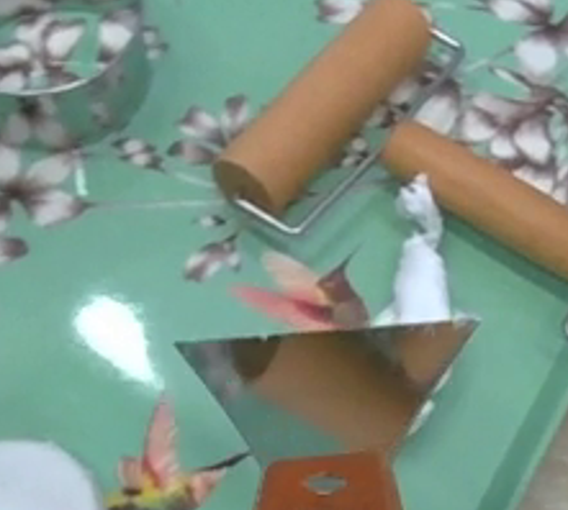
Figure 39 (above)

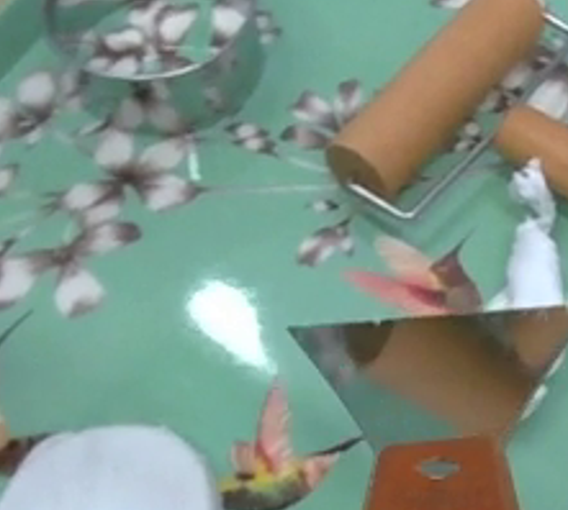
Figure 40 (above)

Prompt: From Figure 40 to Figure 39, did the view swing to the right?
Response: Yes.

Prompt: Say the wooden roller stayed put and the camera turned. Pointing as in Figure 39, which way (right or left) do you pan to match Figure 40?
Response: Left.

